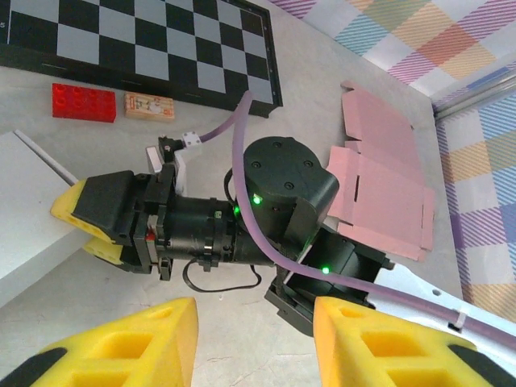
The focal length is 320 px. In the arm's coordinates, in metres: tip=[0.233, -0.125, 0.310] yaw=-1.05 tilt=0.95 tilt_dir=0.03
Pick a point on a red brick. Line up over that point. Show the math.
Red brick: at (83, 102)
Where the gripper would land: (97, 311)
Offset right in the picture ≈ -0.051 m
Offset up in the picture ≈ 0.217 m
Picture right, in the arm's axes = (cos(yaw), sin(yaw)) = (cos(-1.05), sin(-1.05)) = (0.498, -0.867)
Picture up, in the arm's axes = (-sin(yaw), cos(yaw)) = (0.867, 0.498)
Move = offset right × picture right + offset up × picture up = -0.051 × (0.498, -0.867) + 0.217 × (0.867, 0.498) = (0.163, 0.152) m
Goal = tip + move = (0.233, -0.125) + (0.163, 0.152) = (0.396, 0.027) m
Length of the move = √(0.163² + 0.152²) = 0.223 m
Lined up already (within 0.02 m)? 0.223 ≥ 0.02, so no
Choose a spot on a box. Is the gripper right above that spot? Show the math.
Box: at (32, 218)
Where the gripper would land: (97, 311)
Offset right in the picture ≈ -0.069 m
Offset up in the picture ≈ 0.068 m
Picture right, in the arm's axes = (cos(yaw), sin(yaw)) = (cos(-1.05), sin(-1.05)) = (0.498, -0.867)
Picture up, in the arm's axes = (-sin(yaw), cos(yaw)) = (0.867, 0.498)
Move = offset right × picture right + offset up × picture up = -0.069 × (0.498, -0.867) + 0.068 × (0.867, 0.498) = (0.025, 0.094) m
Goal = tip + move = (0.233, -0.125) + (0.025, 0.094) = (0.258, -0.031) m
Length of the move = √(0.025² + 0.094²) = 0.097 m
Lined up (within 0.02 m)? 0.097 ≥ 0.02, so no
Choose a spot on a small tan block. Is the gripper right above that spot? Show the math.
Small tan block: at (149, 106)
Where the gripper would land: (97, 311)
Offset right in the picture ≈ 0.020 m
Offset up in the picture ≈ 0.242 m
Picture right, in the arm's axes = (cos(yaw), sin(yaw)) = (cos(-1.05), sin(-1.05)) = (0.498, -0.867)
Picture up, in the arm's axes = (-sin(yaw), cos(yaw)) = (0.867, 0.498)
Move = offset right × picture right + offset up × picture up = 0.020 × (0.498, -0.867) + 0.242 × (0.867, 0.498) = (0.220, 0.103) m
Goal = tip + move = (0.233, -0.125) + (0.220, 0.103) = (0.453, -0.022) m
Length of the move = √(0.220² + 0.103²) = 0.243 m
Lined up (within 0.02 m)? 0.243 ≥ 0.02, so no
